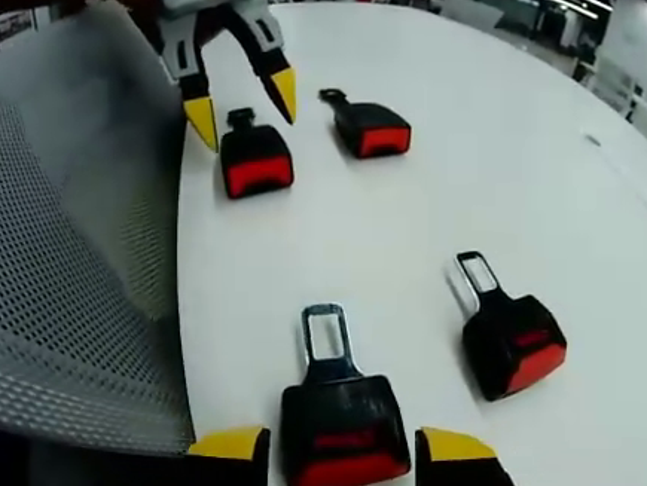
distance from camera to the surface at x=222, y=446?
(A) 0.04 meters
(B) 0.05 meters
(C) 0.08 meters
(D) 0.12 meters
C
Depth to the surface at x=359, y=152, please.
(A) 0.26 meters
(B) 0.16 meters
A
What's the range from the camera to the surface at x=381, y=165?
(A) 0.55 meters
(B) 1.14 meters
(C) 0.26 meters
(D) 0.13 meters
C
